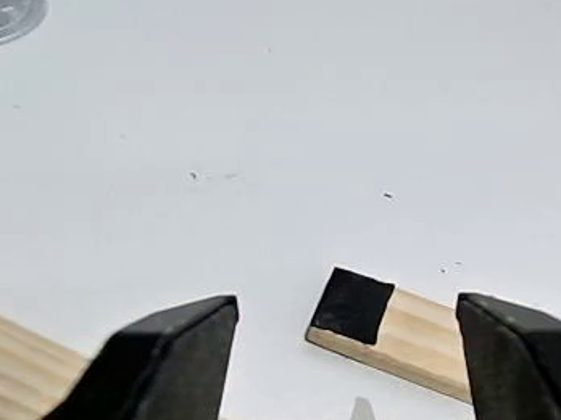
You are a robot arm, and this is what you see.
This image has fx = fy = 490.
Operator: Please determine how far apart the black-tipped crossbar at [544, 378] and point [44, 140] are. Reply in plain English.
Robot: A straight line from the black-tipped crossbar at [544, 378] to point [44, 140] would be 180 millimetres long.
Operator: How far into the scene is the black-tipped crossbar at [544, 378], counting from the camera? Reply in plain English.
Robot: The depth of the black-tipped crossbar at [544, 378] is 59 millimetres.
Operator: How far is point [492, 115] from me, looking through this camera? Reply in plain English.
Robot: The camera's distance to point [492, 115] comes out to 227 millimetres.
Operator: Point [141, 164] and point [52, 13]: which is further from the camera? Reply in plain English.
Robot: Of point [141, 164] and point [52, 13], the one farther from the camera is point [52, 13].
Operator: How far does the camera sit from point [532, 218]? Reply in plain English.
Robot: The depth of point [532, 218] is 188 millimetres.
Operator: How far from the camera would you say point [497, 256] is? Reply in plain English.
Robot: The camera is separated from point [497, 256] by 174 millimetres.
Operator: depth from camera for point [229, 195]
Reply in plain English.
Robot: Point [229, 195] sits 181 millimetres from the camera.
